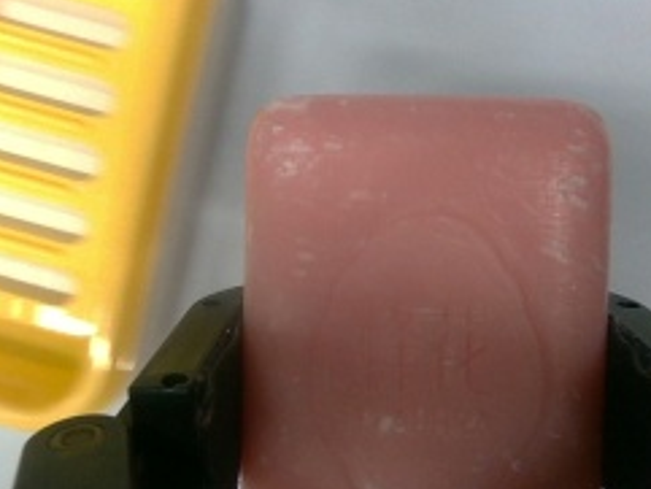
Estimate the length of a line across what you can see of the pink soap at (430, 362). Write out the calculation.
Actual size ≈ 4.7 cm
Edge pixels: (245, 358), (604, 366)
Apparent size = √((604 - 245)² + (366 - 358)²) = 359 px
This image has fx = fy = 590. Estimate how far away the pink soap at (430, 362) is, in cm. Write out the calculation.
Distance = focal length · actual size / apparent size = 590 · 4.7 / 359 = 7.7 cm
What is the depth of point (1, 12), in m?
0.148
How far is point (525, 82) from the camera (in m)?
0.156
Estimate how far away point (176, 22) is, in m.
0.123
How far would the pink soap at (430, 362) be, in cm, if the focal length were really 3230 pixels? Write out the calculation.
Distance = focal length · actual size / apparent size = 3230 · 4.7 / 359 = 42.3 cm
